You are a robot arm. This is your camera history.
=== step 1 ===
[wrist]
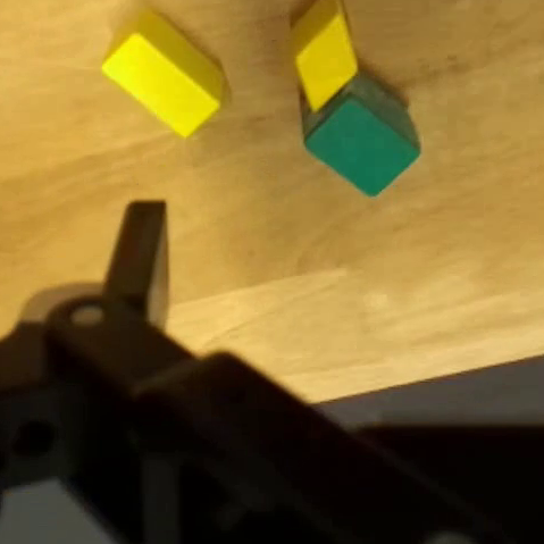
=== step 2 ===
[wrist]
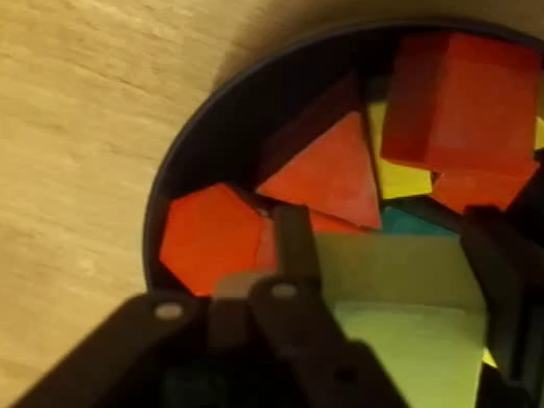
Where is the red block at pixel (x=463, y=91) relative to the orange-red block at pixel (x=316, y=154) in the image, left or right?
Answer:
Right
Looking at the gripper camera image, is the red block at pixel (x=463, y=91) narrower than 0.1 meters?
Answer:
Yes
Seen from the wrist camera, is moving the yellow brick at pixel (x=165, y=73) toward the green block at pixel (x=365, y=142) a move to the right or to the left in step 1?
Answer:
Right
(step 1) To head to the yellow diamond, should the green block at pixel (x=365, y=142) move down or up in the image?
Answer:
Up
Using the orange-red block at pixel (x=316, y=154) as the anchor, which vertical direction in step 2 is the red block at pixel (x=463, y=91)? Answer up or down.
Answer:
Up
